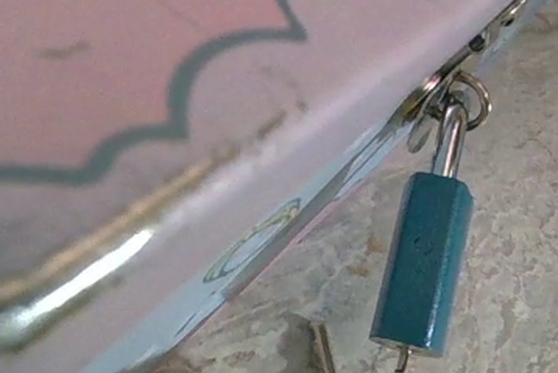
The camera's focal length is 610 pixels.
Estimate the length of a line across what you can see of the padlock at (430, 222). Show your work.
Physical span ≈ 1.1 cm
Edge pixels: (399, 216), (467, 230)
Span in pixels = sqrt((467 - 399)^2 + (230 - 216)^2) = 69 px
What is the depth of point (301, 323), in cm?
11.2
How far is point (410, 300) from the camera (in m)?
0.089
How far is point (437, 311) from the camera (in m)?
0.088
